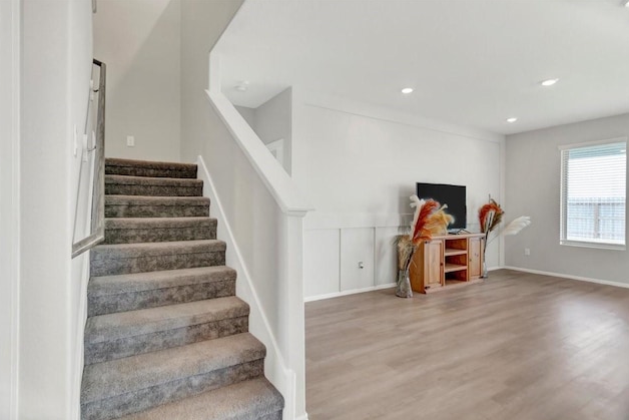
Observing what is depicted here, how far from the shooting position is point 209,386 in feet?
5.59

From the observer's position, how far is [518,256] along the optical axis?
6.44 metres

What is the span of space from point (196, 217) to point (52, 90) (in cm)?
187

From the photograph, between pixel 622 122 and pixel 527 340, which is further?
pixel 622 122

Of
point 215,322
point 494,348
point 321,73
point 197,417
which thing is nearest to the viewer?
point 197,417

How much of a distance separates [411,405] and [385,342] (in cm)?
93

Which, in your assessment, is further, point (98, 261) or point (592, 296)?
point (592, 296)

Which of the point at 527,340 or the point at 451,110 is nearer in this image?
the point at 527,340

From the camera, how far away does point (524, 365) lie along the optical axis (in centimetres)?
252

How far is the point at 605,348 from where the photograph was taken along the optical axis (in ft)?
9.31

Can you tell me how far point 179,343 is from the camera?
1.85 m

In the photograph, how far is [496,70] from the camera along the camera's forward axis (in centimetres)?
349

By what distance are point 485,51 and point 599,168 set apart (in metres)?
3.90

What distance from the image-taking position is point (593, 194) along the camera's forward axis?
537cm

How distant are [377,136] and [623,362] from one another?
3597mm

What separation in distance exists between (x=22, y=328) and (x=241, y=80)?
11.5ft

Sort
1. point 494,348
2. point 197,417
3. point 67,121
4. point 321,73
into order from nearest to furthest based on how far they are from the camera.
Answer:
point 67,121 < point 197,417 < point 494,348 < point 321,73

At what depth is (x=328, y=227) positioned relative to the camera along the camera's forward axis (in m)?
4.34

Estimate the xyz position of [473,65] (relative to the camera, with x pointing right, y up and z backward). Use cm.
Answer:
(166, 151, -338)

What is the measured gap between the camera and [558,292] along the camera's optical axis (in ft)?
15.6

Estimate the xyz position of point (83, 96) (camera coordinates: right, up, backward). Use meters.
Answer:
(-1.31, 0.64, -1.82)

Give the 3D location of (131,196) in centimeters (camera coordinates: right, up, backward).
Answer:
(-149, 11, -263)

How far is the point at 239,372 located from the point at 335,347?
123 cm
